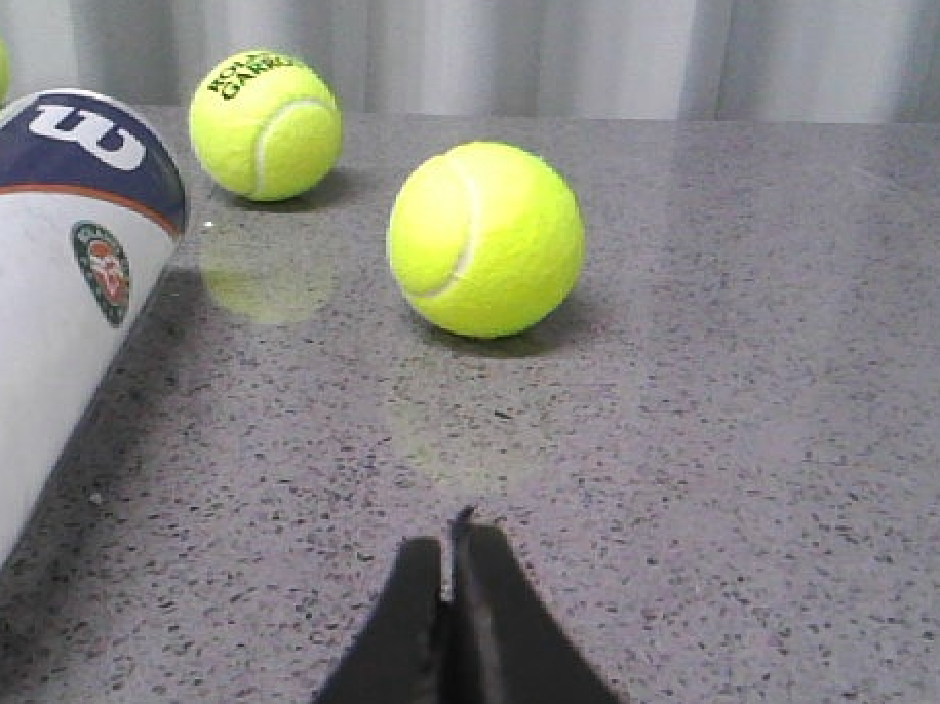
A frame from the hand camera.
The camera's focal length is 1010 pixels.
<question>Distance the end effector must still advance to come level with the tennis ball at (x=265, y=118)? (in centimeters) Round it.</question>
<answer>34 cm more.</answer>
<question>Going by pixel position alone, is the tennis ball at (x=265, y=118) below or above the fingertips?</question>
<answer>In the photo, the tennis ball at (x=265, y=118) is above the fingertips.</answer>
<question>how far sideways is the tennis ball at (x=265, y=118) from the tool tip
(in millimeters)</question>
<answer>Should be 78 mm left.</answer>
